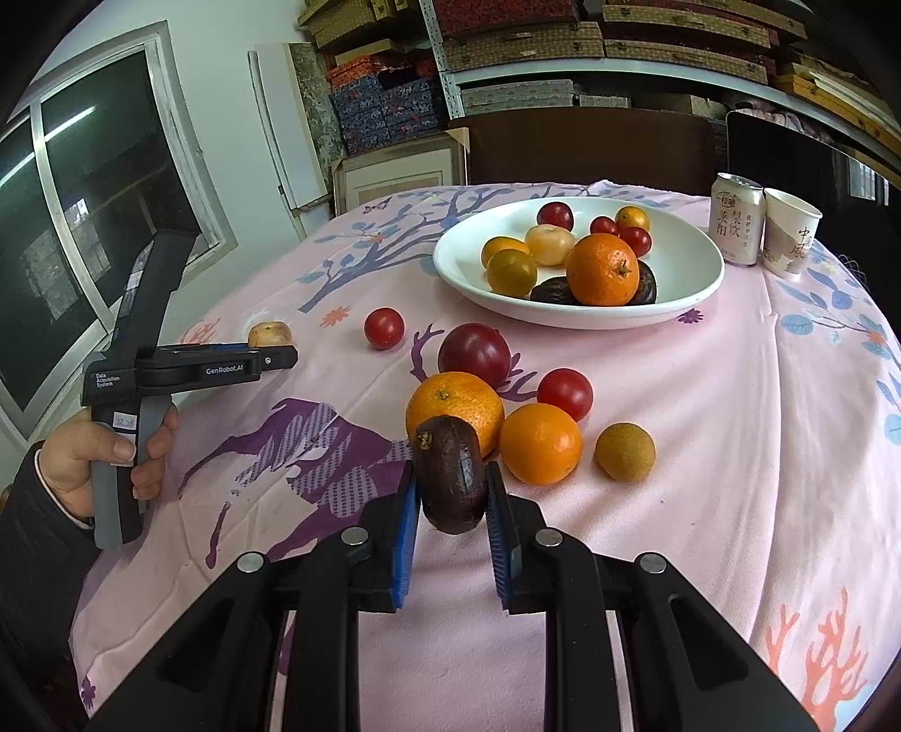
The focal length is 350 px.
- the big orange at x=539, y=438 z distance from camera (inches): 5.4
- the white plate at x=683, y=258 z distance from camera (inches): 9.8
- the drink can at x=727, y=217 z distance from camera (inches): 9.1
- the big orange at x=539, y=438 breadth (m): 0.036
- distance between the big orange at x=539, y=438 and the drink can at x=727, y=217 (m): 0.315
